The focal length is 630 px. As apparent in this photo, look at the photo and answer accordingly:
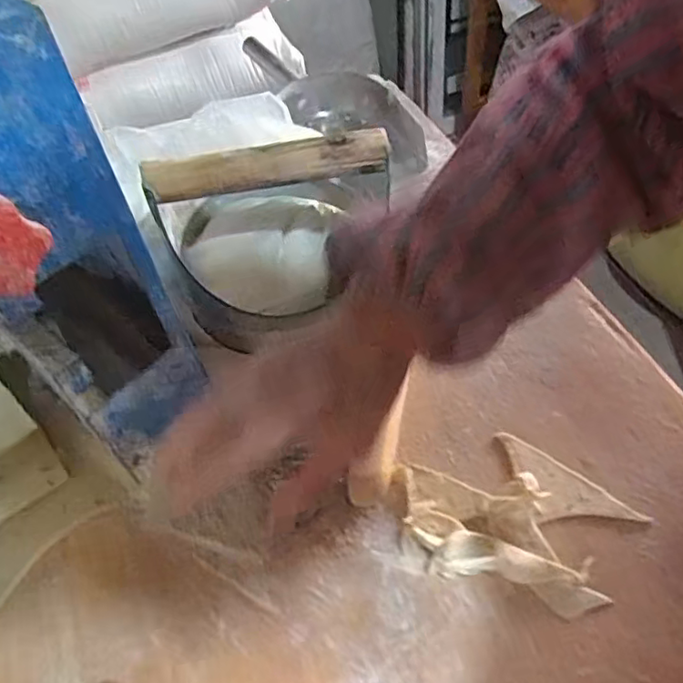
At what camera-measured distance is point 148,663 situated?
1.247 ft

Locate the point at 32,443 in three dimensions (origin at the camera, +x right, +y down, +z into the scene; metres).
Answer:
(-0.225, 0.074, 0.458)

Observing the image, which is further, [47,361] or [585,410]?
[585,410]

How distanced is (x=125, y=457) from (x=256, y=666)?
0.158 meters

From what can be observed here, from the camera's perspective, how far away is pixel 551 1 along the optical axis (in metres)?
1.514

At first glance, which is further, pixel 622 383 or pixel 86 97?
pixel 86 97

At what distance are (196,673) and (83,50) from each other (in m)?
0.918

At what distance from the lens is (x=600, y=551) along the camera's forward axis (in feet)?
1.302

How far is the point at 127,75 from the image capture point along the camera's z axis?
3.293ft

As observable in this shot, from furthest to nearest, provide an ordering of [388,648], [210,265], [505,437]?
[210,265], [505,437], [388,648]

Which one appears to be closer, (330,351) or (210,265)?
(330,351)

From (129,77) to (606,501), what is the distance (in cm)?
94.5

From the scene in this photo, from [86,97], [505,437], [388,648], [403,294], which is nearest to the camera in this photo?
[403,294]

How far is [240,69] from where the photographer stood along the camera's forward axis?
106.2cm

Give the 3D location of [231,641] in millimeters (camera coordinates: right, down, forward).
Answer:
(-67, 183, 384)

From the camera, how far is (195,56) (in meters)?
1.020

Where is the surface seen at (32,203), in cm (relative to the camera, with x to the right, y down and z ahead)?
(-14.1, -6.3, 28.6)

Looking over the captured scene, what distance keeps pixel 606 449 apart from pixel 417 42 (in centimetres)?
183.7

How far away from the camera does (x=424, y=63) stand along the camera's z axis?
201.9 cm

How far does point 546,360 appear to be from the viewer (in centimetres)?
49.1

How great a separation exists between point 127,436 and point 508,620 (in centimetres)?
26.7

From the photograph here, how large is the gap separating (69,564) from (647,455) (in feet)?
1.311

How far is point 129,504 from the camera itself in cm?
44.8
